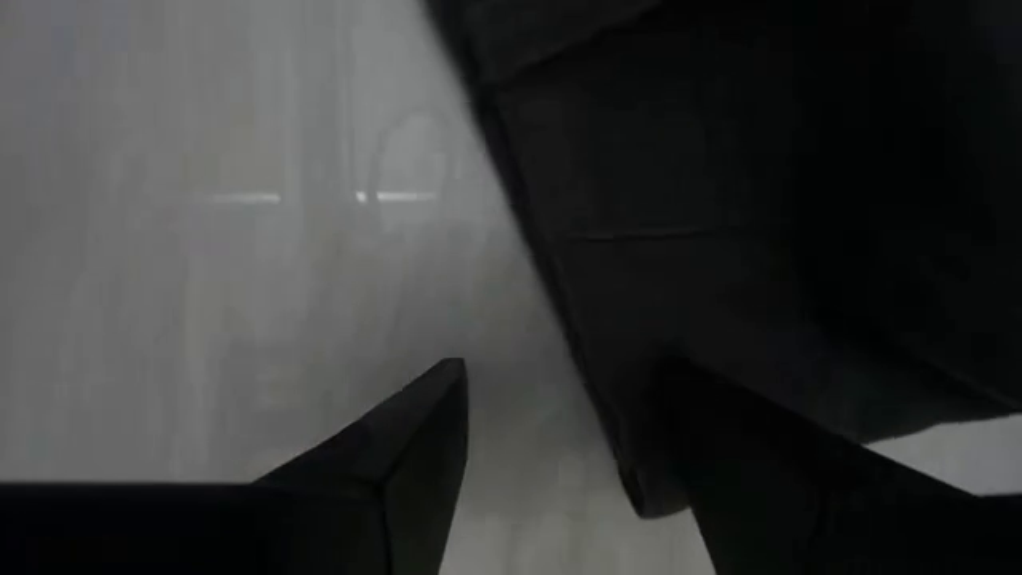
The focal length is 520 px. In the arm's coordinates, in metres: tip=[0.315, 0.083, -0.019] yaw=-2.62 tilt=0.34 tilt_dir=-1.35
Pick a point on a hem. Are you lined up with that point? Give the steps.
Hem: at (639, 432)
Going straight down, the gripper lands at: (564, 378)
Offset right in the picture ≈ 0.014 m
Offset up in the picture ≈ -0.010 m
Picture right, in the arm's axes = (cos(yaw), sin(yaw)) = (cos(-2.62), sin(-2.62)) = (-0.867, -0.498)
Picture up, in the arm's axes = (-sin(yaw), cos(yaw)) = (0.498, -0.867)
Move = offset right × picture right + offset up × picture up = 0.014 × (-0.867, -0.498) + (-0.010) × (0.498, -0.867) = (-0.017, 0.002) m
Goal = tip + move = (0.315, 0.083) + (-0.017, 0.002) = (0.298, 0.085) m
Distance to move = √((-0.017)² + 0.002²) = 0.017 m
Lined up (within 0.02 m)? 0.017 < 0.02, so yes
